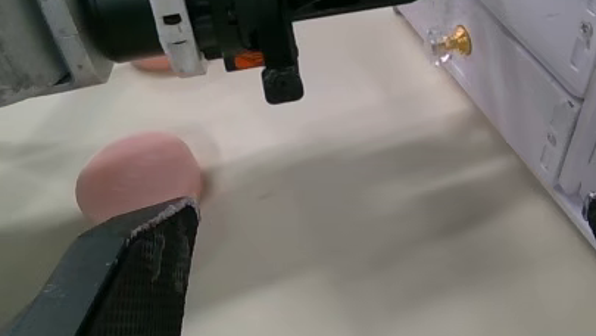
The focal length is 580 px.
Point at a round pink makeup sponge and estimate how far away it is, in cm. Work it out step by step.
Pixel: (143, 170)
Opposite edges: (75, 189), (195, 159)
Span in pixels = √((195 − 75)² + (189 − 159)²) = 124 px
Physical span ≈ 5.4 cm
Depth = focal length × physical span ÷ span in pixels = 580 × 5.4 ÷ 124 = 25.3 cm
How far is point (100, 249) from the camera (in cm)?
7.2
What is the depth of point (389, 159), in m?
0.269
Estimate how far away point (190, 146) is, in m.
0.284
